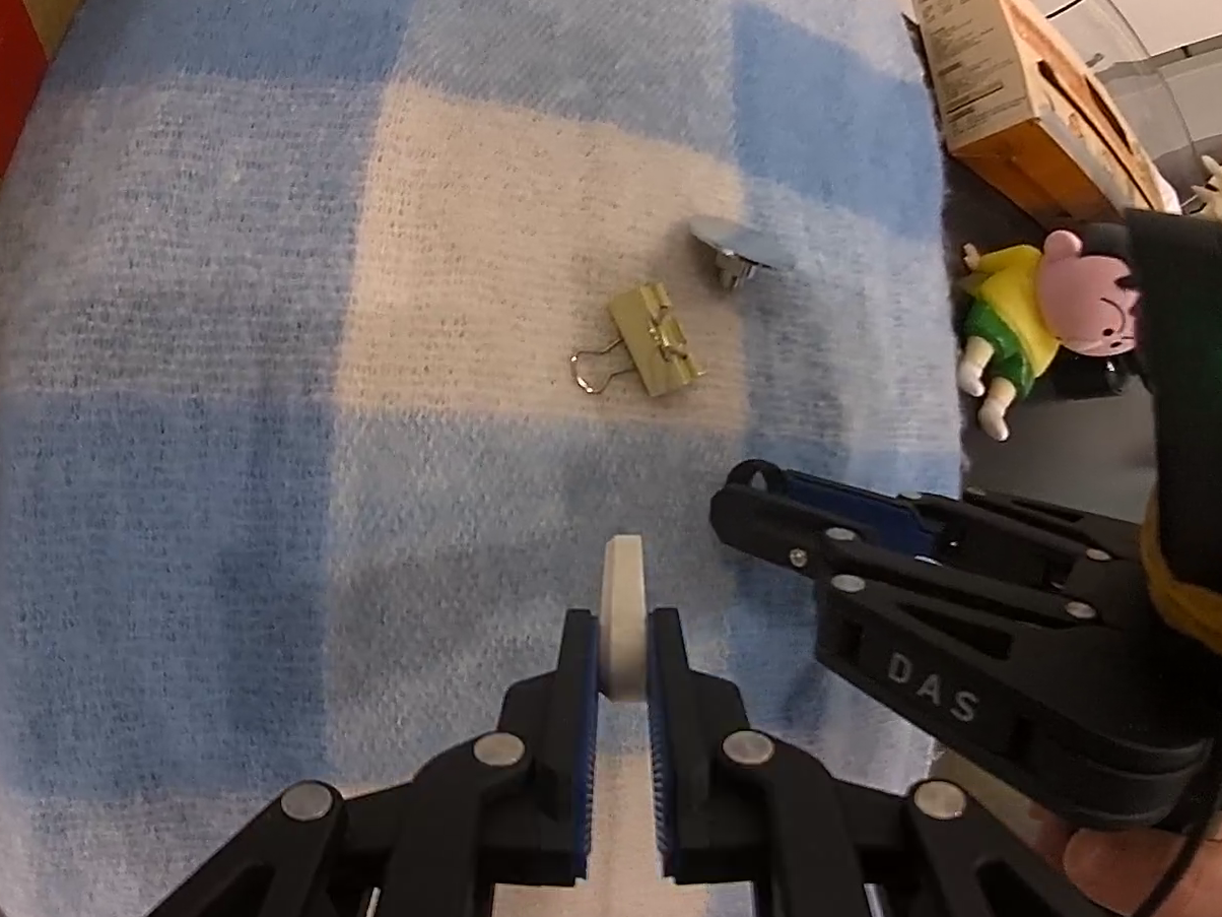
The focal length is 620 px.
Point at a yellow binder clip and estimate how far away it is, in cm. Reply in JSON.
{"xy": [648, 328], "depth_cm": 18.1}
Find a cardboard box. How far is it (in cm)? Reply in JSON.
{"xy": [1025, 113], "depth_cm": 23.5}
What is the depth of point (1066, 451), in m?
0.333
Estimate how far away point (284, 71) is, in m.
0.136
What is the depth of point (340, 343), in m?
0.147
